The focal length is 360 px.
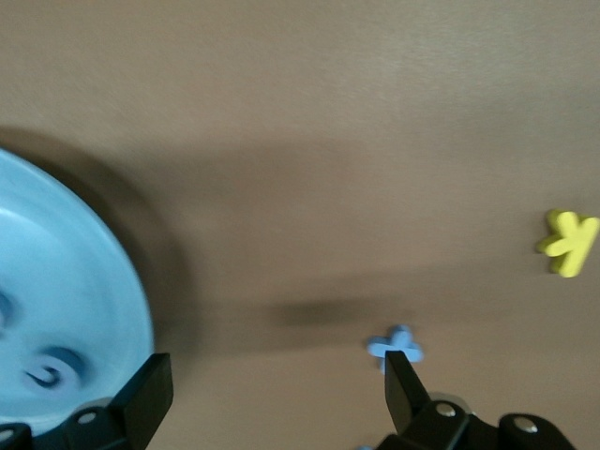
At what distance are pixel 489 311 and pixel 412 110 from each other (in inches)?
4.78

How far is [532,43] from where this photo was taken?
16.8 cm

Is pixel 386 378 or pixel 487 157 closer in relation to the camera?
pixel 386 378

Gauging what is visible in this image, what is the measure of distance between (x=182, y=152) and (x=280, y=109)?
54 mm

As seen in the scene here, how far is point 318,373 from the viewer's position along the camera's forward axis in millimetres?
218

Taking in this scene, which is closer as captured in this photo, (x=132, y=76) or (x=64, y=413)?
(x=132, y=76)

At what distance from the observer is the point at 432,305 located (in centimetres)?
20.5

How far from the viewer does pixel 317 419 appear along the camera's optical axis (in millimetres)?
227

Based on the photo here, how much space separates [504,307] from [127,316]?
21.0 cm

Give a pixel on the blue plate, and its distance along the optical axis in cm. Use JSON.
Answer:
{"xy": [67, 280], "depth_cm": 19.6}

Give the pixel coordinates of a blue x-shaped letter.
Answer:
[397, 347]

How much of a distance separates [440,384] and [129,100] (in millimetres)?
235

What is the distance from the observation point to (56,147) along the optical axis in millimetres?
182

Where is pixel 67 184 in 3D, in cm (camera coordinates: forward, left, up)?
(18.7, 12.2, 2.2)

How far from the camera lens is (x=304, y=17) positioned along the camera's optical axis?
0.543ft

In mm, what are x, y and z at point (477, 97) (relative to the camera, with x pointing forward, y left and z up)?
(174, -85, 62)

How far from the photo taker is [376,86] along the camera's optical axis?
173 mm

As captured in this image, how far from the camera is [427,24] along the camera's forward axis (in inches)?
6.53
